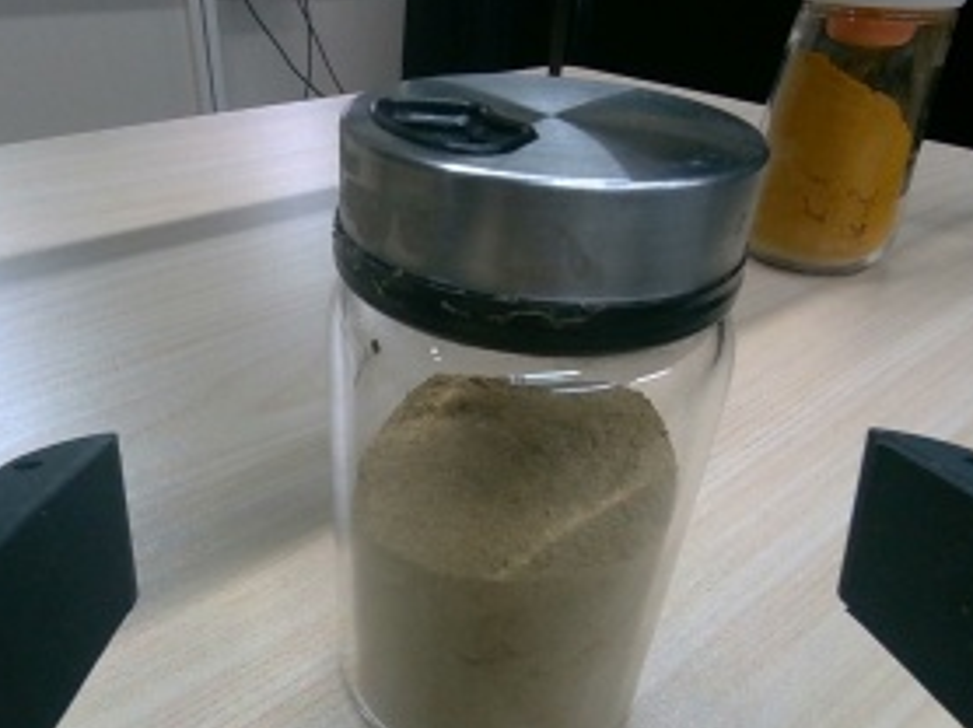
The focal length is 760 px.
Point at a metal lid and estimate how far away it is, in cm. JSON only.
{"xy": [554, 211], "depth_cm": 10.7}
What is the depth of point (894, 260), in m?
0.444
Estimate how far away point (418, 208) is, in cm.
11.2
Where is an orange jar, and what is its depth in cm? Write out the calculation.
Pixel: (855, 127)
Endpoints: (772, 95), (920, 135)
Span in pixels = sqrt((920 - 772)^2 + (135 - 95)^2) = 153 px
Real span ≈ 7.6 cm
Distance from the camera = focal length * real span / span in pixels = 760 * 7.6 / 153 = 37.8 cm
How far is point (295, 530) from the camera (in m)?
0.242
